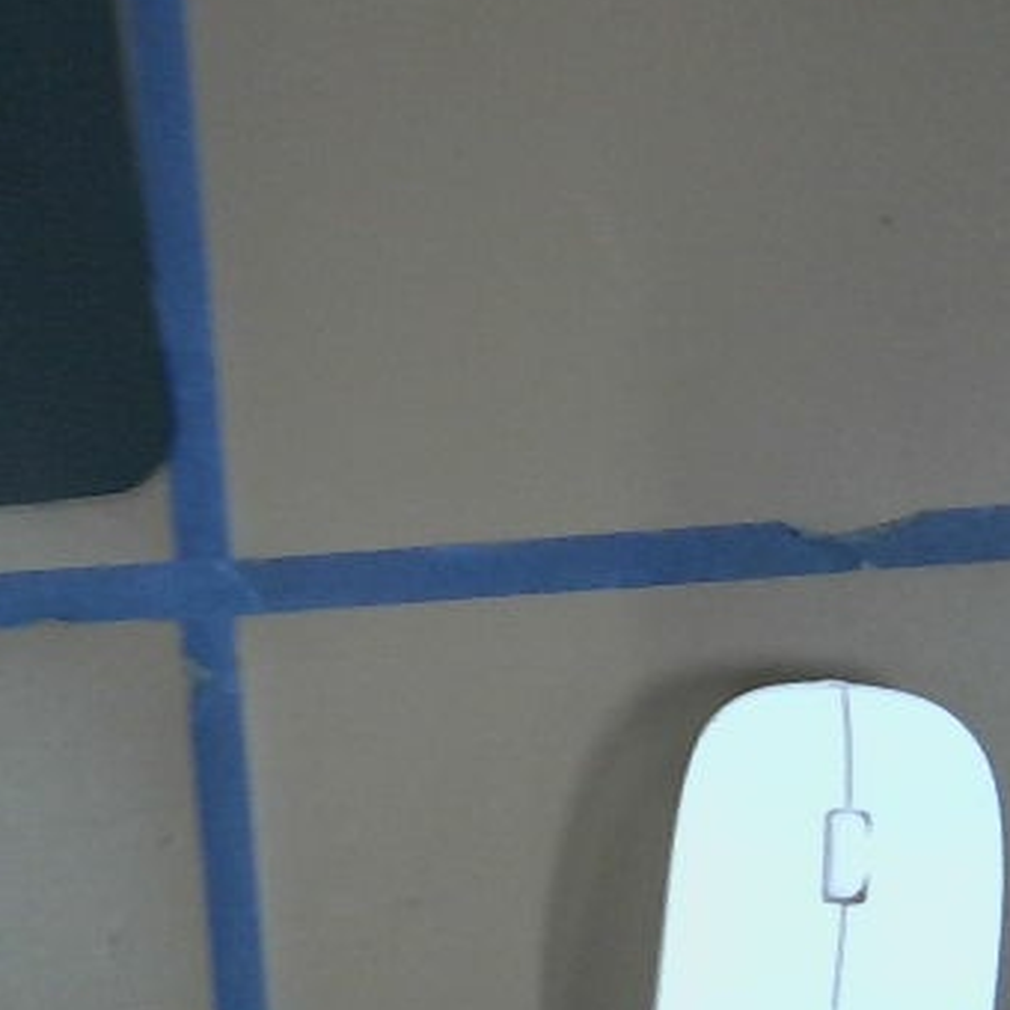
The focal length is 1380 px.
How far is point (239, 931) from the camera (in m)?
0.255
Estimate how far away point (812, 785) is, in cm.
23.4
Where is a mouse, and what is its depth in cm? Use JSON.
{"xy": [836, 854], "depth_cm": 23.4}
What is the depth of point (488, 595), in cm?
24.5
